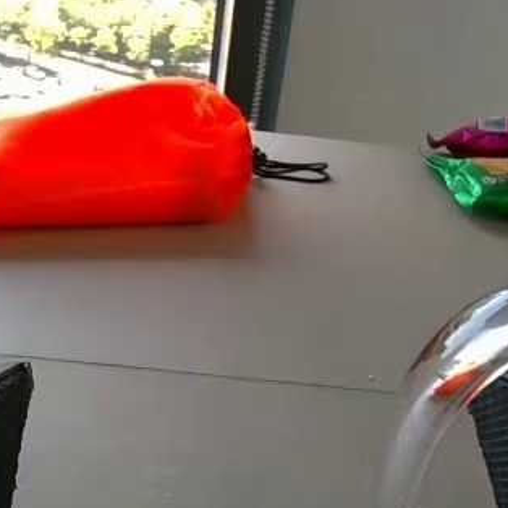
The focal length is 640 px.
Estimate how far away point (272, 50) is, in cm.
64.6
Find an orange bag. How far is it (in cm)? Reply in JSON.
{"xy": [157, 151], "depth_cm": 30.7}
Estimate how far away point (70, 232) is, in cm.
30.3
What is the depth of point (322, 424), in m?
0.190
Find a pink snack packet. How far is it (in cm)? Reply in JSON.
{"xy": [495, 138], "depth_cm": 45.7}
